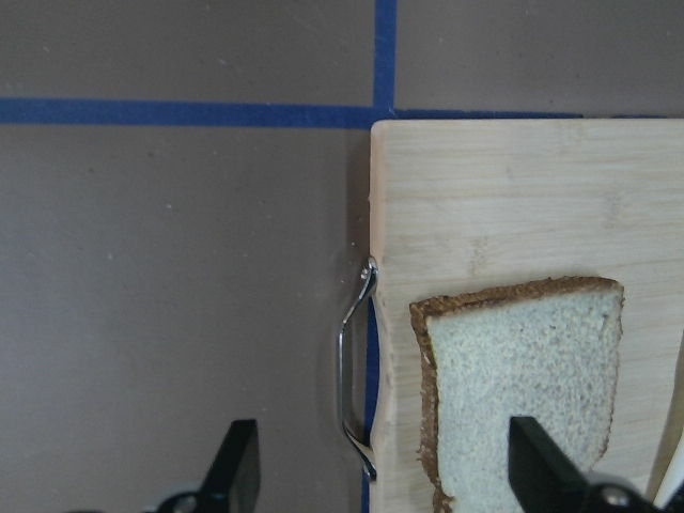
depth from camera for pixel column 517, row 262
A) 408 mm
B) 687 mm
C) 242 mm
C
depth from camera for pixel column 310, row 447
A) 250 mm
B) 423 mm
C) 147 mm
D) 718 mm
A
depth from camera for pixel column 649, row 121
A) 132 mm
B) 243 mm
B
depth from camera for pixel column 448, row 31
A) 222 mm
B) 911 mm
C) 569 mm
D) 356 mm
A
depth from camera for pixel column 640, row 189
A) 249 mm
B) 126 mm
A
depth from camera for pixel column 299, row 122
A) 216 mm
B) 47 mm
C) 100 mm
A
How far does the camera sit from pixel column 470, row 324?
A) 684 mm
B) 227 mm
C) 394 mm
B
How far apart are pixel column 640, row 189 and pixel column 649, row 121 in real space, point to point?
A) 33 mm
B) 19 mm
A
